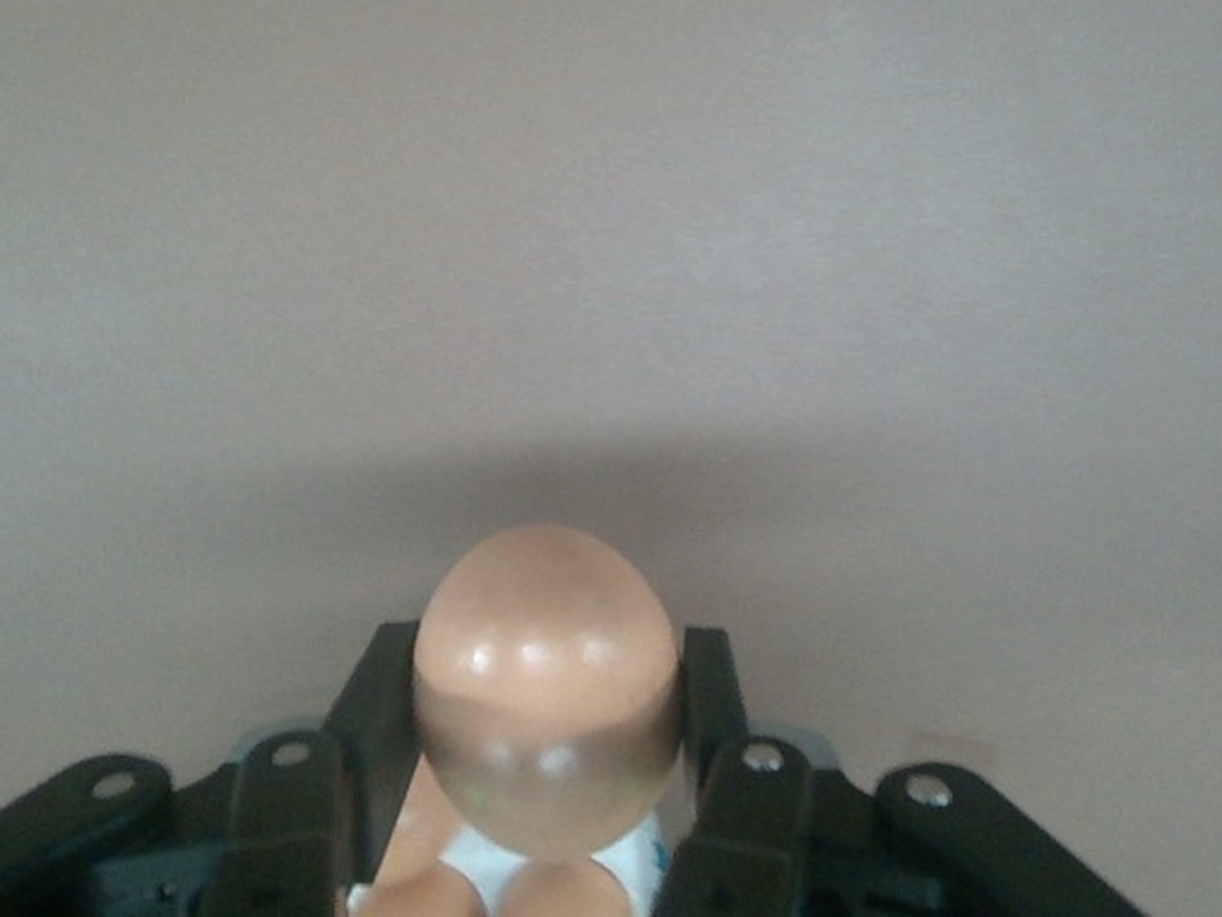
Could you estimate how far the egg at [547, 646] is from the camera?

Depth: 132 mm.

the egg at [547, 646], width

39 mm, roughly.

